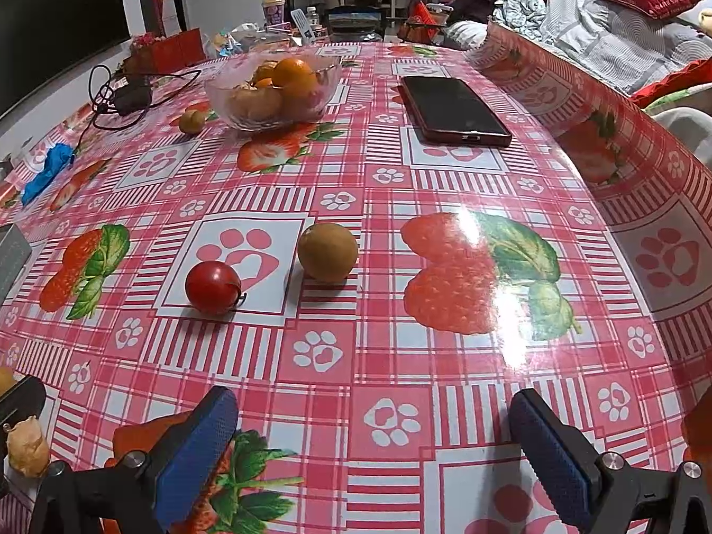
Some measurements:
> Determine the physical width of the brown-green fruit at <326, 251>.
~2.6 cm
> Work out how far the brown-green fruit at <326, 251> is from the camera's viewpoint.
~13.0 cm
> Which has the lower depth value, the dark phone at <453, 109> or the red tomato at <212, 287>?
the red tomato
